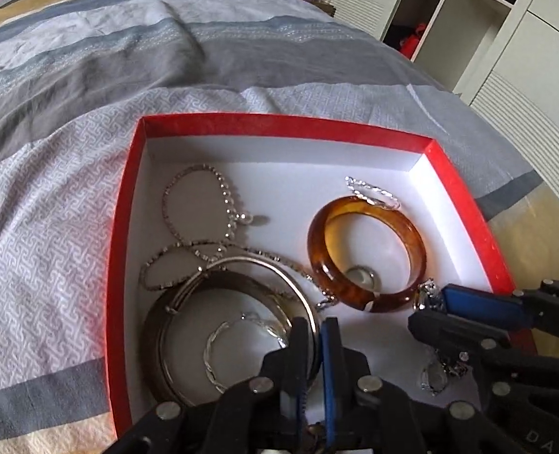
From the camera, how far is the surface at <121, 199>?
a. 0.12 m b. 0.06 m c. 0.44 m d. 0.23 m
a

Tell me the distance between the surface at <514, 200> and the surface at <491, 236>.
a. 0.14 m b. 0.10 m
a

From where this photo was taken, how far away is the surface at <412, 32>?
a. 1.19 m b. 2.68 m c. 1.78 m
a

Depth of the surface at <474, 357> from the viewer?
a. 0.16 m b. 0.10 m c. 0.06 m d. 0.04 m
b

Which is closer to where the photo was taken from, the surface at <514, 200> or the surface at <272, 123>?
a. the surface at <514, 200> b. the surface at <272, 123>
b

What's the depth to the surface at <491, 236>?
a. 0.08 m b. 0.15 m
b

What's the z-distance of the surface at <328, 86> from the camera?
a. 0.61 m b. 0.28 m
b

